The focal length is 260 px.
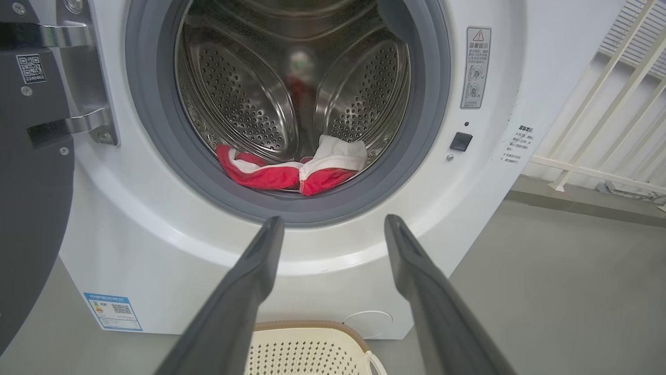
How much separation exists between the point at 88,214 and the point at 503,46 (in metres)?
0.51

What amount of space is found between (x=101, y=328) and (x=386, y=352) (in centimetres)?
56.8

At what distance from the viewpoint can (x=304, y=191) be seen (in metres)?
0.40

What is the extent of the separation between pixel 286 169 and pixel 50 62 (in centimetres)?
27.4

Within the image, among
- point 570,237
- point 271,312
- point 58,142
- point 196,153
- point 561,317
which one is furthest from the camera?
point 570,237

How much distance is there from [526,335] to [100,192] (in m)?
0.94

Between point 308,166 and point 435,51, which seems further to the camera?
point 308,166

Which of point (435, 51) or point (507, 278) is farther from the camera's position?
point (507, 278)

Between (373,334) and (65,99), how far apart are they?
1.968 feet

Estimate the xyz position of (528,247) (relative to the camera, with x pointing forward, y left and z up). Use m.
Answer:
(0.950, -0.759, -0.244)

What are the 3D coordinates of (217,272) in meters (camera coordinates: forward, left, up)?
(0.377, 0.167, -0.132)

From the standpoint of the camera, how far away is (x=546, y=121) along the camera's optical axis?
28.9cm

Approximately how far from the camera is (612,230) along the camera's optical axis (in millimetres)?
1161

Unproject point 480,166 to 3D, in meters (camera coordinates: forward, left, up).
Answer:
(0.321, -0.191, 0.021)

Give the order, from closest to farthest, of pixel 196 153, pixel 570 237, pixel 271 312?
pixel 196 153 < pixel 271 312 < pixel 570 237

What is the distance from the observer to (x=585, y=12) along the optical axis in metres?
0.23

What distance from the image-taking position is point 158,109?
261 mm

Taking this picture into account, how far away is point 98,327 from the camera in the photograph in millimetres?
468

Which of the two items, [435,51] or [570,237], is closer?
[435,51]

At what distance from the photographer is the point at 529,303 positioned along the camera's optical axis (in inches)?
28.70

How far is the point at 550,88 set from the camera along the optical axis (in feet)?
0.88

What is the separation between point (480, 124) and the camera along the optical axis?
0.994ft

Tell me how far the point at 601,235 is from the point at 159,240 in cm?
167.0
